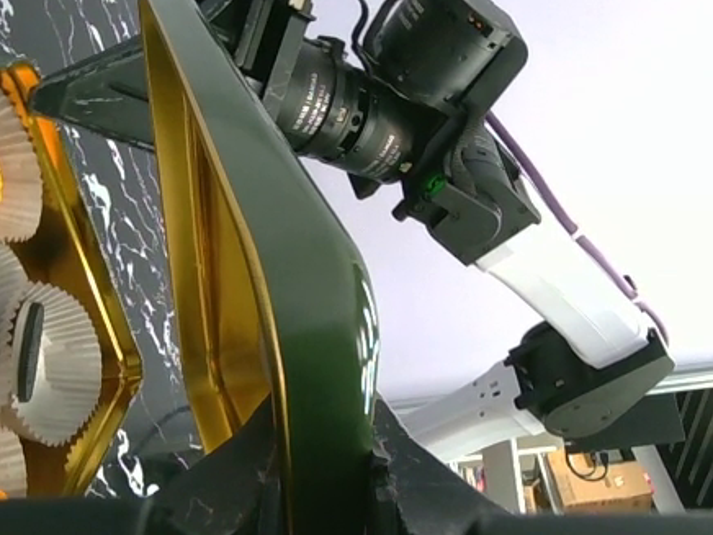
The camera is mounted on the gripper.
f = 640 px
Prompt: What's the camera's distance to point (533,107)? Answer in a sentence.
Response: Point (533,107) has a depth from the camera of 74.2 cm.

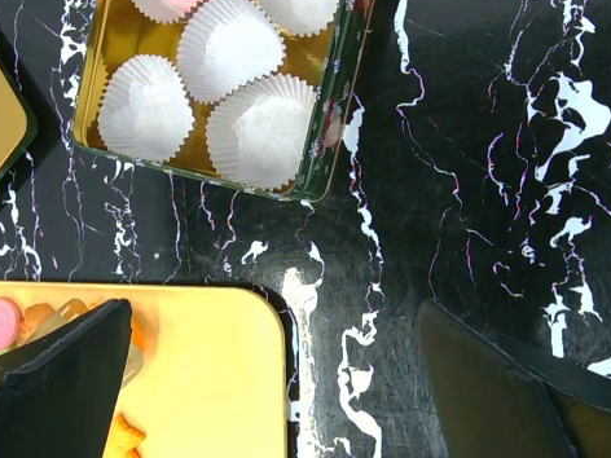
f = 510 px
Prompt: What's the camera's distance to point (150,419)? Answer in a sentence.
Response: Point (150,419) has a depth from the camera of 37.1 cm.

